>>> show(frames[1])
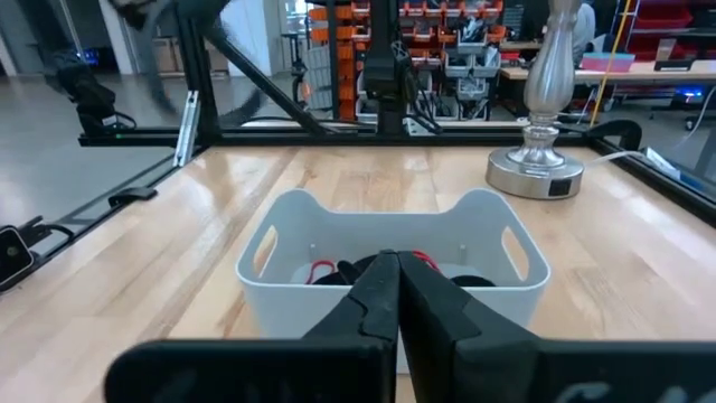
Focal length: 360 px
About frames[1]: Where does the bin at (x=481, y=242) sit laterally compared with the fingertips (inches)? 3.6 to the right
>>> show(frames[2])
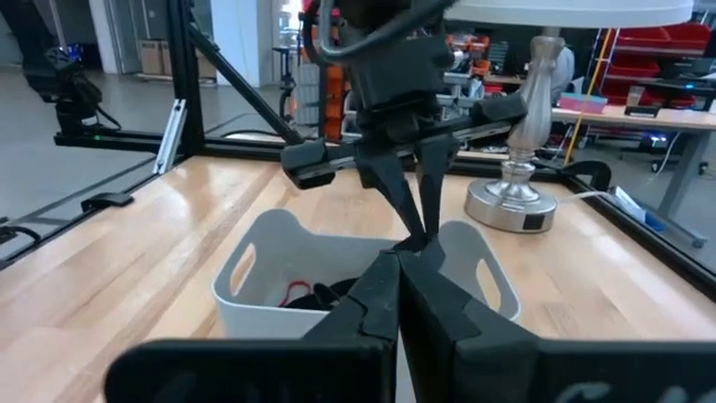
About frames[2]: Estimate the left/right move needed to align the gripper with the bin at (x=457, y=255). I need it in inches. 2.9 to the right
